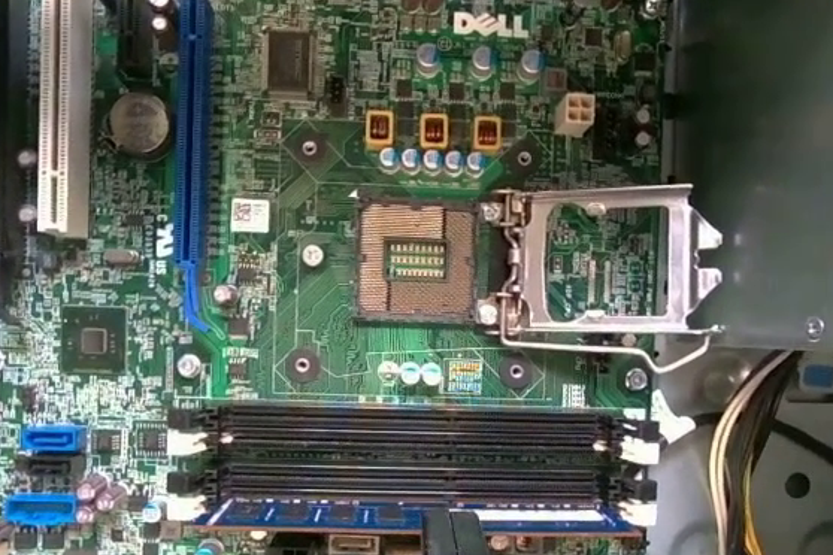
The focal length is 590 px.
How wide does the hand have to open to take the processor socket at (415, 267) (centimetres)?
roughly 3.9 cm

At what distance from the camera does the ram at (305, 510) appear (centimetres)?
roughly 19.0 cm

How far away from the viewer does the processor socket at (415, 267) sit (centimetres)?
roughly 20.5 cm

